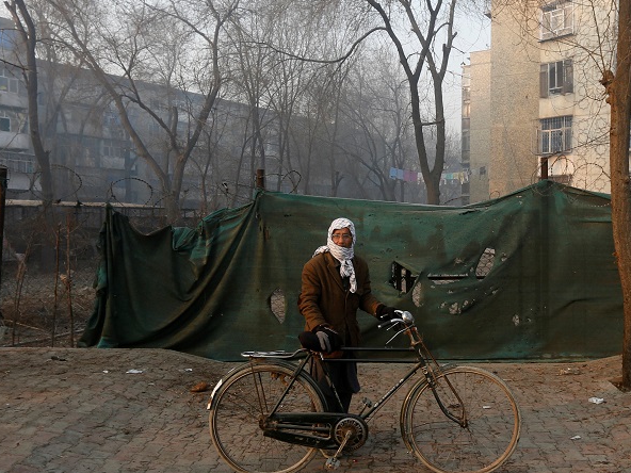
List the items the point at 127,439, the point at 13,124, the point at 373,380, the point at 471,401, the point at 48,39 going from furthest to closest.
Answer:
the point at 13,124 > the point at 48,39 > the point at 373,380 > the point at 127,439 > the point at 471,401

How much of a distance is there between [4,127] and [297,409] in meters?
57.7

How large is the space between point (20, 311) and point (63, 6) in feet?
61.1

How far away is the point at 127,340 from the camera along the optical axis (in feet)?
28.0

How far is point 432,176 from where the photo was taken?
23.9 m

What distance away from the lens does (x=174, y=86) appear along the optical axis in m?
41.6

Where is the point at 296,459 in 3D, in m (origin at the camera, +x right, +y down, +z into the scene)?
(-0.13, 1.67, 5.28)

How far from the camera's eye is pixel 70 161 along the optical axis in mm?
61664

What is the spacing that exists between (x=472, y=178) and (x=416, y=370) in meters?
44.0

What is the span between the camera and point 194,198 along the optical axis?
5826 centimetres

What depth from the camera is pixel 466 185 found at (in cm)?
5863

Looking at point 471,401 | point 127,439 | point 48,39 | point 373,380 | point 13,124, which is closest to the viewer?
point 471,401

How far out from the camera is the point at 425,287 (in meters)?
8.01

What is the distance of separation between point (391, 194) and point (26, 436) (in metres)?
46.6

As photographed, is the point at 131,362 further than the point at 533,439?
Yes

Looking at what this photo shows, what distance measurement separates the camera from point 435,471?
16.0 ft

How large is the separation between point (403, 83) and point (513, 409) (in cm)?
4259

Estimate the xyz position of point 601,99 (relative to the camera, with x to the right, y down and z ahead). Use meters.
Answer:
(3.03, -1.45, 7.20)

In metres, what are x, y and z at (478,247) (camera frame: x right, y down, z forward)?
(1.89, 0.13, 8.03)

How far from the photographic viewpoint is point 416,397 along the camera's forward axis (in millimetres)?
4885

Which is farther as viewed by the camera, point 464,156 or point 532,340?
point 464,156

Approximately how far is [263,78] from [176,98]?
24879 millimetres
